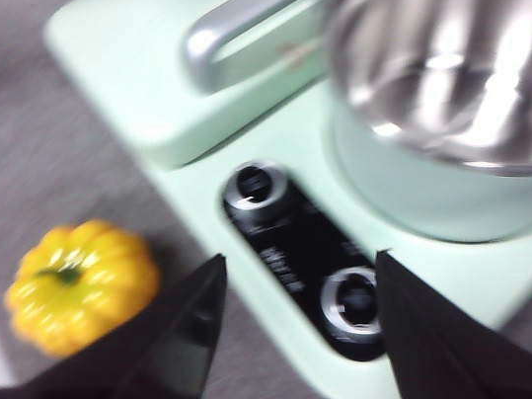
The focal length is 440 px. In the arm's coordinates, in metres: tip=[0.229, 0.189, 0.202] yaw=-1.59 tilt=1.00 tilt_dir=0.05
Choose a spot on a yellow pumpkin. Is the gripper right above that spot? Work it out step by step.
Yellow pumpkin: pixel (90, 275)
Going straight down, the gripper lands at: (323, 364)
Offset right in the picture ~ -0.135 m
Offset up in the picture ~ 0.049 m
Picture right, in the arm's axes = (cos(yaw), sin(yaw)) = (cos(-1.59), sin(-1.59)) = (-0.019, -1.000)
Picture up, in the arm's axes = (-sin(yaw), cos(yaw)) = (1.000, -0.019)
Move = offset right * picture right + offset up * picture up = -0.135 * (-0.019, -1.000) + 0.049 * (1.000, -0.019) = (0.052, 0.134) m
Target = tip + move = (0.229, 0.189) + (0.052, 0.134) = (0.281, 0.323) m
Length of the move = sqrt(0.052**2 + 0.134**2) = 0.144 m
Lined up (within 0.02 m)? 0.144 >= 0.02, so no
